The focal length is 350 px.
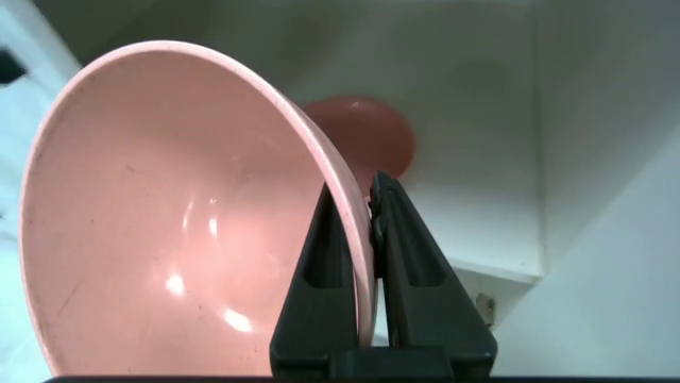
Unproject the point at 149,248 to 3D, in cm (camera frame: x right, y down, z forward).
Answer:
(-8.7, 2.8, 16.1)

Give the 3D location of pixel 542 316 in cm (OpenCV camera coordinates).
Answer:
(16.3, 10.1, 27.1)

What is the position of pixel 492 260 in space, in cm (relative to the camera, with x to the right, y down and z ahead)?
(13.1, 6.0, 29.0)

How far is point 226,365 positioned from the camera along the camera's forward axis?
148mm

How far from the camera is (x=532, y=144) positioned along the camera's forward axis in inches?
14.03

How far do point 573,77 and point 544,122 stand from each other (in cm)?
5.2

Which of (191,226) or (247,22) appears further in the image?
(247,22)

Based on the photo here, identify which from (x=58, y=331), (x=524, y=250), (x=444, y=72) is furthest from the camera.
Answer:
(x=444, y=72)

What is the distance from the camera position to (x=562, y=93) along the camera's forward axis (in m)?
0.378

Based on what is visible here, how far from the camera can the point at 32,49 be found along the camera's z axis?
0.803 ft

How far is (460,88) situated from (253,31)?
33.6cm

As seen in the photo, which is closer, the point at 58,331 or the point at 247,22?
the point at 58,331

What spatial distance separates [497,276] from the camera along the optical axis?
28.3 cm

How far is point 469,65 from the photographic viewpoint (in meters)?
0.439

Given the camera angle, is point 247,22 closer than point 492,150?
No

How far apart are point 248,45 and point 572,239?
1.589ft

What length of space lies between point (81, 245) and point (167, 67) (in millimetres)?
89

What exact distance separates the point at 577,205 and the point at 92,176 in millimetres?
330

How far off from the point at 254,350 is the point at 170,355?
3.5cm

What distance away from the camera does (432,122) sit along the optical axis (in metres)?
0.390

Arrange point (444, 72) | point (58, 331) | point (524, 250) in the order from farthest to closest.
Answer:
point (444, 72)
point (524, 250)
point (58, 331)

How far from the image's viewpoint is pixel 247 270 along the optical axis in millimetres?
159

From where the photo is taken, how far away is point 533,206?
0.315 m
